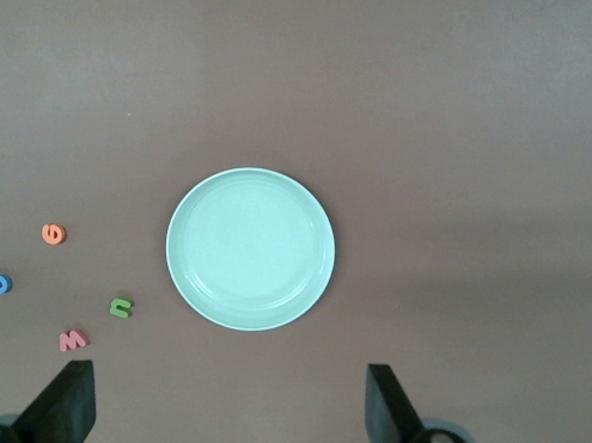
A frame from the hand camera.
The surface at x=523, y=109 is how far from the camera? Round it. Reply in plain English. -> Roughly 21 in from the viewpoint.
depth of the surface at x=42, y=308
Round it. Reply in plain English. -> About 23 in from the camera.
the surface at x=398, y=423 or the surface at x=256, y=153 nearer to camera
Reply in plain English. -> the surface at x=398, y=423
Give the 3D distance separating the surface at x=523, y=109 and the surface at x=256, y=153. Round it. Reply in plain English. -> Somewhere around 12 in.
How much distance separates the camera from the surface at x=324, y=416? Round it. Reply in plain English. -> Roughly 24 in.
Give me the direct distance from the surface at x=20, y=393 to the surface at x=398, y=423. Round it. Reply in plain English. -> 26 in
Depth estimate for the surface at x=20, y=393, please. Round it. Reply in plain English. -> The camera is 24 in from the surface at x=20, y=393.
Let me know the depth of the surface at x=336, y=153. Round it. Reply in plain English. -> About 21 in.
